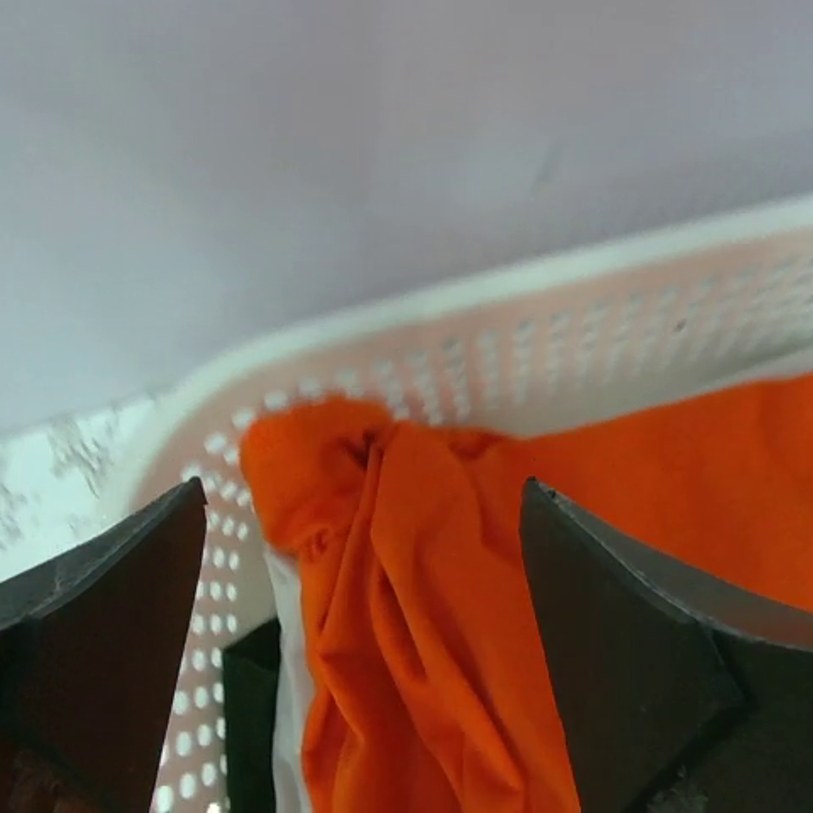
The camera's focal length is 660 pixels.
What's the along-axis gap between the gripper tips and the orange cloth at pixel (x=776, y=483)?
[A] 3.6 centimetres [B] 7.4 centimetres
A
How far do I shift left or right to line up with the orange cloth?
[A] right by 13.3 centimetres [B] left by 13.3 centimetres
A
